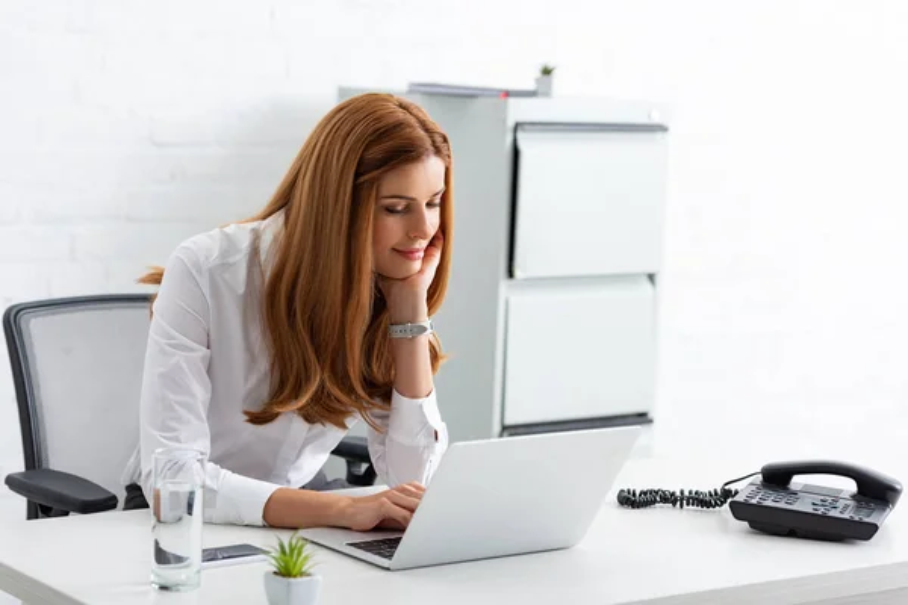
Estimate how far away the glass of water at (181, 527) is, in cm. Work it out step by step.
Edges: (177, 449), (177, 590)
Actual size ~ 19.5 cm
Size in pixels = 590 - 449 = 141 px
Focal length ~ 2400 px
Distance from the camera = focal length * actual size / size in pixels = 2400 * 19.5 / 141 = 331.9 cm
